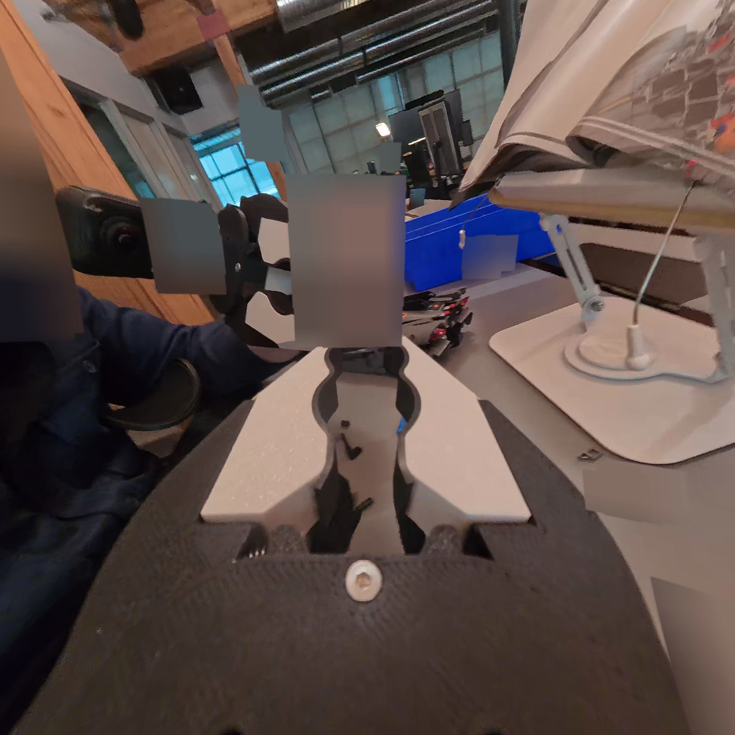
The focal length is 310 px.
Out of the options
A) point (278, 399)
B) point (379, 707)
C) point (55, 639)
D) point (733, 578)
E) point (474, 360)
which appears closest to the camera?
point (379, 707)

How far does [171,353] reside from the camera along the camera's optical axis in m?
0.406

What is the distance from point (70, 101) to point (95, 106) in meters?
4.140

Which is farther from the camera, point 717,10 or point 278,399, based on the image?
point 717,10

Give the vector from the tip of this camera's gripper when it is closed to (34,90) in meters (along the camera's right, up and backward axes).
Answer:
(-0.571, 0.459, -0.376)

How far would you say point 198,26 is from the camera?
373.9cm

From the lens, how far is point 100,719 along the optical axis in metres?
0.037

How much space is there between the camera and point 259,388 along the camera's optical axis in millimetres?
467

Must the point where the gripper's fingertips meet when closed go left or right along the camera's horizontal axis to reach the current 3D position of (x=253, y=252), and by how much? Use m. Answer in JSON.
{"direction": "left", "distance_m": 0.075}

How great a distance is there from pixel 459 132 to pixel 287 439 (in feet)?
16.845

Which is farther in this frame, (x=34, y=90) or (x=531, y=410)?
(x=34, y=90)

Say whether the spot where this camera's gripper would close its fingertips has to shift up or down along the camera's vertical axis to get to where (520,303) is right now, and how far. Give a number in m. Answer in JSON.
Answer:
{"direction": "up", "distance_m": 0.078}

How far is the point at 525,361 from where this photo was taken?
0.338 metres

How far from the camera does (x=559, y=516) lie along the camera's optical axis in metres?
0.063

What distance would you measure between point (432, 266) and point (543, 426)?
395 mm

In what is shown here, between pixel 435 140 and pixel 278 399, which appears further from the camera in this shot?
pixel 435 140

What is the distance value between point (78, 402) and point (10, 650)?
186 millimetres

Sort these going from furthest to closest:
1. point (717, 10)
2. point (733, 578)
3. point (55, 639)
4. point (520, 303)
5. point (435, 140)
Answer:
1. point (435, 140)
2. point (520, 303)
3. point (55, 639)
4. point (733, 578)
5. point (717, 10)

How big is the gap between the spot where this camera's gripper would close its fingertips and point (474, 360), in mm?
259

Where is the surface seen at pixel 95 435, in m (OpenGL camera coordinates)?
(-0.273, -0.069, -0.309)

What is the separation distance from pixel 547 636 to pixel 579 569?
0.016m

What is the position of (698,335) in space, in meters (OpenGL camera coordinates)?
(0.310, 0.030, -0.289)

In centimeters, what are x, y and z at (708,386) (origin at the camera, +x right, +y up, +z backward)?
(27.0, -1.5, -24.4)

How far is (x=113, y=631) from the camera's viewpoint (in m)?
0.047

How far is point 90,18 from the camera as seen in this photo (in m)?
3.263

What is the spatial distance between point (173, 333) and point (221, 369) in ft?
0.267

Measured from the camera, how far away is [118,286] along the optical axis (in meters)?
0.638
